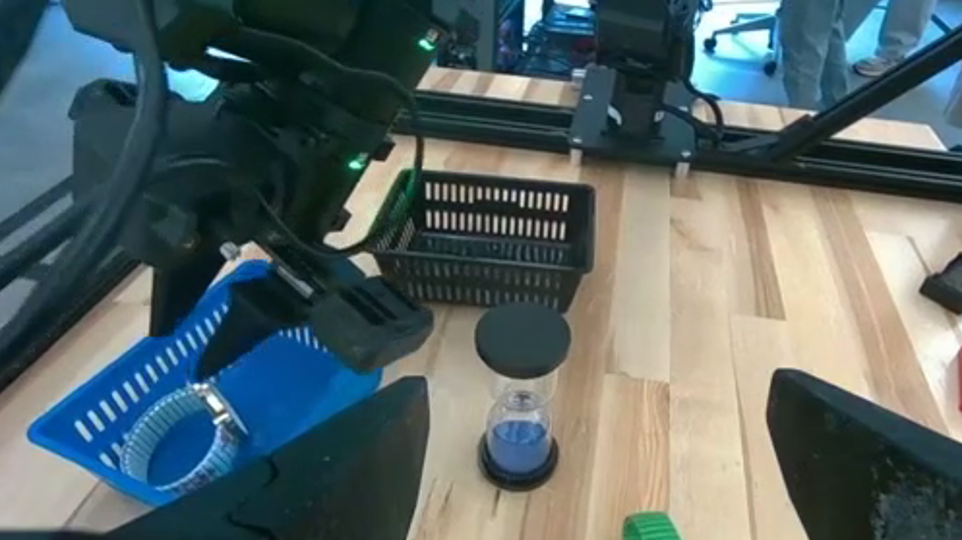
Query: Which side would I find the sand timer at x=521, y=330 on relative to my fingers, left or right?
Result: left
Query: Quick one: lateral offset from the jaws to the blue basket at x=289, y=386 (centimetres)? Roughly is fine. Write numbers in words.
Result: left seventeen centimetres
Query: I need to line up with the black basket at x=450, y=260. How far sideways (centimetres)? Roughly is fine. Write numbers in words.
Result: left eight centimetres
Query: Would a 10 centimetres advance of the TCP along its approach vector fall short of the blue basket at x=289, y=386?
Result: yes
